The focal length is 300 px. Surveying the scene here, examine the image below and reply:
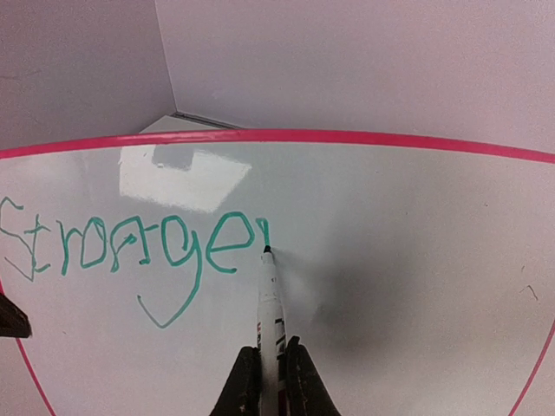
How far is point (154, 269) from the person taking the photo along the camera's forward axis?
0.141 metres

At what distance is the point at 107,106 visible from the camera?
1.950 feet

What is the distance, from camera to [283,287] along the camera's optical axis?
0.452 ft

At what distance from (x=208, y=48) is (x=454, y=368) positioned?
68.4 centimetres

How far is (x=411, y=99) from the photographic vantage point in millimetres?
430

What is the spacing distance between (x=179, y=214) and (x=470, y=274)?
15.2 centimetres

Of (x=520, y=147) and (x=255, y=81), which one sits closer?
(x=520, y=147)

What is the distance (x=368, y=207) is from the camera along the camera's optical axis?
12.9cm

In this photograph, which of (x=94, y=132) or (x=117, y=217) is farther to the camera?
(x=94, y=132)

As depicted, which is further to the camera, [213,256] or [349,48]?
[349,48]

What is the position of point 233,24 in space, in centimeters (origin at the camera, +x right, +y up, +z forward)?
(-7.5, 36.5, 51.5)

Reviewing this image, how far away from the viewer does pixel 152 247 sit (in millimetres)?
139

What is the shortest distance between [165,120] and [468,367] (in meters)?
0.788

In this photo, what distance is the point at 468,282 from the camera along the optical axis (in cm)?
13.3

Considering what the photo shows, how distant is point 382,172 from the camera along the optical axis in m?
0.126

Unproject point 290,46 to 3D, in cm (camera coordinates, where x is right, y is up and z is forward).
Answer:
(3.4, 29.4, 48.8)

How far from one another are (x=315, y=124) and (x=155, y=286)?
1.659 feet

